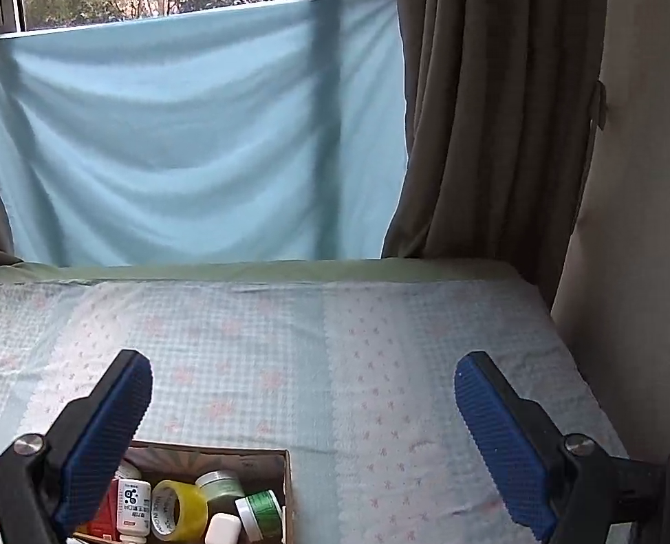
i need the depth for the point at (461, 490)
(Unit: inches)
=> 23.1 inches
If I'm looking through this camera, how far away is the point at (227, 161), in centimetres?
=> 109.2 centimetres
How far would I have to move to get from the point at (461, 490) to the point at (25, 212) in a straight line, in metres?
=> 1.449 metres
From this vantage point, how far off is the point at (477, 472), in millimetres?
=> 609 millimetres
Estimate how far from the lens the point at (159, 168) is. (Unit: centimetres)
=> 108.3 centimetres
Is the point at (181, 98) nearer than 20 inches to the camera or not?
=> Nope
